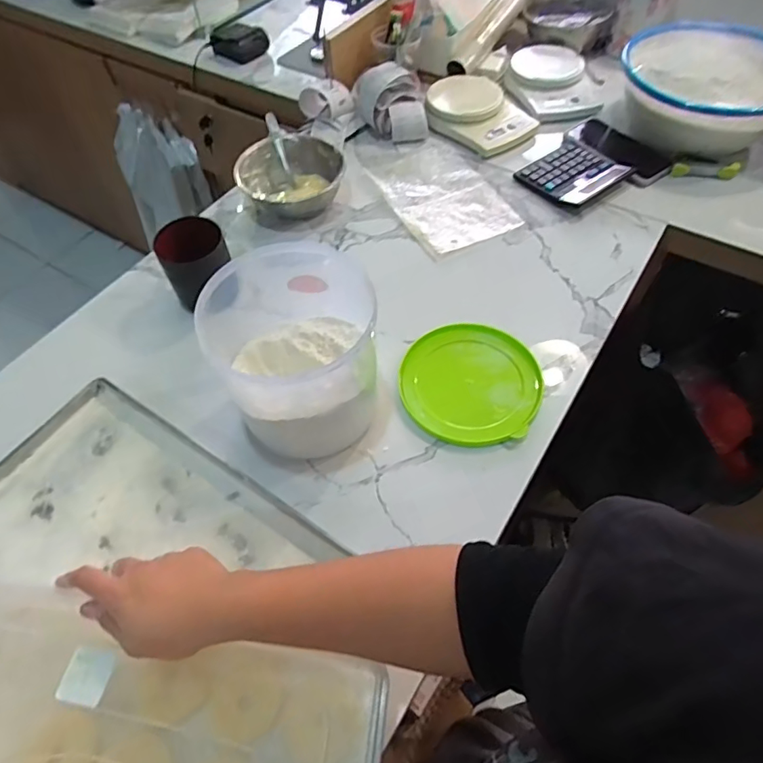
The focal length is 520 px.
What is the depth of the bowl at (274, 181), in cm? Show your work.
Opposite edges: (233, 174), (343, 174)
Real span ≈ 16.7 cm
Span in pixels = 343 - 233 = 110 px
Depth = focal length * real span / span in pixels = 520 * 16.7 / 110 = 78.9 cm
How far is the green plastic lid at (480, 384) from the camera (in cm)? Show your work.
Opposite edges: (398, 384), (544, 384)
Real span ≈ 16.9 cm
Span in pixels = 544 - 398 = 146 px
Depth = focal length * real span / span in pixels = 520 * 16.9 / 146 = 60.2 cm
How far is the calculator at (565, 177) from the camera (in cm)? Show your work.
Opposite edges: (513, 176), (633, 171)
Real span ≈ 18.5 cm
Span in pixels = sqrt((633 - 513)^2 + (176 - 171)^2) = 120 px
Depth = focal length * real span / span in pixels = 520 * 18.5 / 120 = 80.2 cm
